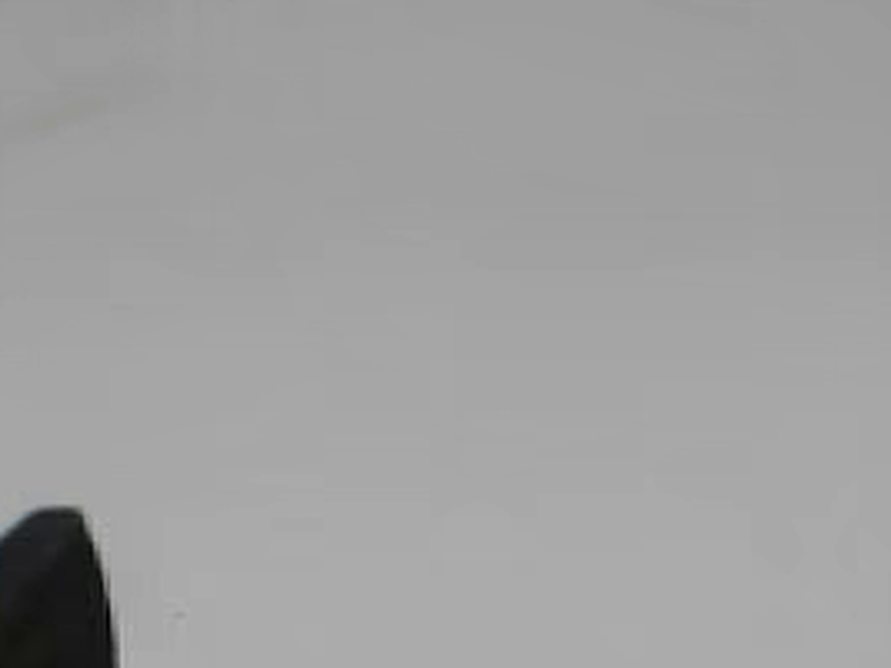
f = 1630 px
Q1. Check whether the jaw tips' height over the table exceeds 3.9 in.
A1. yep

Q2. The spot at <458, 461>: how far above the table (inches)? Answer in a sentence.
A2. Its height is 0.0 in.

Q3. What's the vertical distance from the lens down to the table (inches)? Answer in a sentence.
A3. The camera is at 13.1 in.

